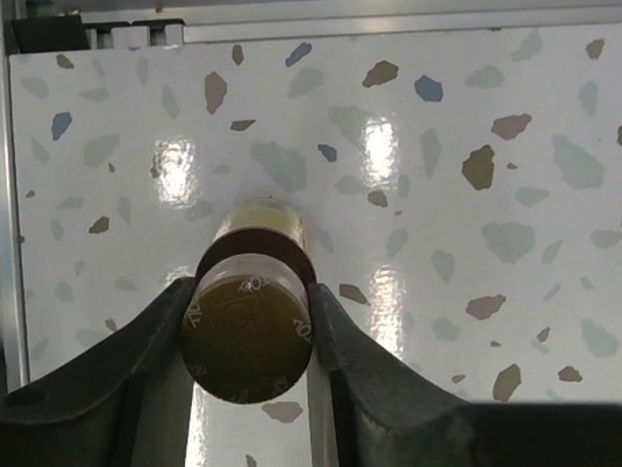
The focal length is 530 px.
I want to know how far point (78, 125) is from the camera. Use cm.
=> approximately 26.7 centimetres
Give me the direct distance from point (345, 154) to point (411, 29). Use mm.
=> approximately 75 millimetres
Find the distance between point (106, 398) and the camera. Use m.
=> approximately 0.072 metres
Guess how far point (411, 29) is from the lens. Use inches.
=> approximately 10.8 inches
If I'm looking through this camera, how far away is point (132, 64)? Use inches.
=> approximately 10.5 inches
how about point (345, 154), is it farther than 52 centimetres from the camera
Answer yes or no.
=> no
